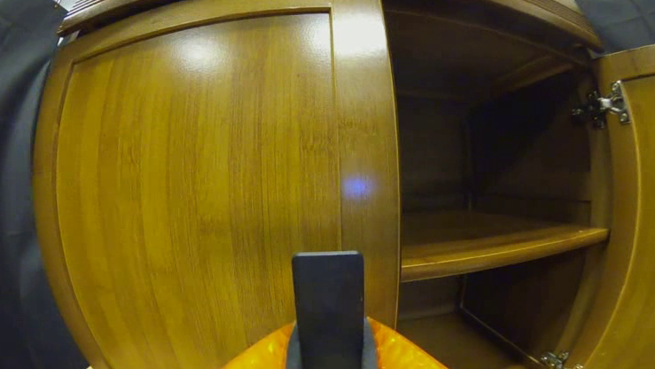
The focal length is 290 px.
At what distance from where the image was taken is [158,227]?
0.476 feet

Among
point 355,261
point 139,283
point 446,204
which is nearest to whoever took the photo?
point 355,261

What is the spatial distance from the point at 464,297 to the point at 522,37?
569mm

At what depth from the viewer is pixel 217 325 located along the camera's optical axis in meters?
0.147

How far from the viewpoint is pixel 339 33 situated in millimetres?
146

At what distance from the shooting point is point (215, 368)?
0.480 ft

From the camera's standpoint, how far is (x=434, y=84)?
0.398 m

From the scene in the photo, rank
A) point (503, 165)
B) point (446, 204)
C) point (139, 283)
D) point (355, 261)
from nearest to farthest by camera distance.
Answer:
point (355, 261) → point (139, 283) → point (503, 165) → point (446, 204)

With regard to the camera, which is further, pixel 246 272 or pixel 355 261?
pixel 246 272

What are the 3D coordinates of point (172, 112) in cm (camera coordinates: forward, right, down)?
(14.5, -9.1, -5.0)

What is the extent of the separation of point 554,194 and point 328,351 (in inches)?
13.90

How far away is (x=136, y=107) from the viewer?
0.472ft

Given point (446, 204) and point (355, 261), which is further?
point (446, 204)

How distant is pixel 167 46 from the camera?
144 millimetres

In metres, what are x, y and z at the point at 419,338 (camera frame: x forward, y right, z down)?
(0.471, 0.187, 0.349)

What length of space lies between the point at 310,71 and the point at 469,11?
15.9 cm

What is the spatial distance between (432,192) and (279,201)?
16.63 inches

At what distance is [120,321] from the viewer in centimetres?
14.3

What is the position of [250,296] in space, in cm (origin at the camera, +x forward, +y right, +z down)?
(14.8, -4.5, 7.3)

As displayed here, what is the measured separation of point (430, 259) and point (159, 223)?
18.4cm

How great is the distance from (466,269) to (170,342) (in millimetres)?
223

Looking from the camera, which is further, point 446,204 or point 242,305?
point 446,204

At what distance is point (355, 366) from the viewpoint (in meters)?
0.107
